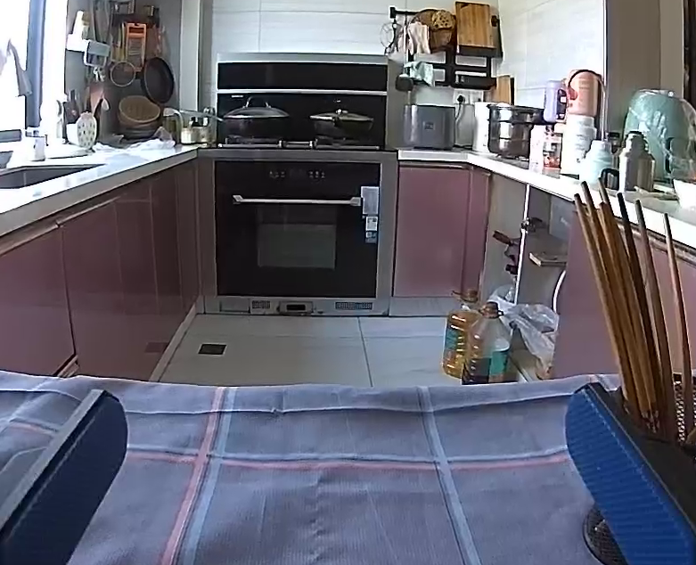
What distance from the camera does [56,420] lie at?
376 millimetres

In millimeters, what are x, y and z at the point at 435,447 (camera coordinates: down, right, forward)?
(126, 66, 400)

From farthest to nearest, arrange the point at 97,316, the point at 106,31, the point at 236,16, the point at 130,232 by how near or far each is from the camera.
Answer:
the point at 236,16, the point at 106,31, the point at 130,232, the point at 97,316

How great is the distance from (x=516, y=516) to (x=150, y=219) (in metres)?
1.696

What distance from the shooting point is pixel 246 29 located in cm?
272.6

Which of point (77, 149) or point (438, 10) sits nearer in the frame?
point (77, 149)

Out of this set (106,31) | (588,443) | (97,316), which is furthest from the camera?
(106,31)

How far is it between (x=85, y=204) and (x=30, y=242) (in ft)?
1.063

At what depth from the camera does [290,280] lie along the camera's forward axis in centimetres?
258.3

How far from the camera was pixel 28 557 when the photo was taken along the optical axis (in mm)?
69

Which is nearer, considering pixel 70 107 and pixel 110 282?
pixel 110 282

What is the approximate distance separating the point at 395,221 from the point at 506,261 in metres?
0.632

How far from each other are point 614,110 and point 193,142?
1.926m

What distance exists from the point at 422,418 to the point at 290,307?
2215 mm

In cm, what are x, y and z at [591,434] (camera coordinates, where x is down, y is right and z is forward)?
(3.2, 4.9, 10.2)

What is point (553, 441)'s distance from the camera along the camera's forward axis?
1.299ft

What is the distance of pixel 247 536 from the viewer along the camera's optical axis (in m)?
0.301

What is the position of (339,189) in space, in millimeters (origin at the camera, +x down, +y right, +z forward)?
(-419, -36, 2452)

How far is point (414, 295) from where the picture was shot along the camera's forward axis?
2.635 meters

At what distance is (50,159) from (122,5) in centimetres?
114.7

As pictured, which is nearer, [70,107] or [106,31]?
[70,107]

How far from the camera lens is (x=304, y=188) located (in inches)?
96.20

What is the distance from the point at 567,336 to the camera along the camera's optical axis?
1492 millimetres
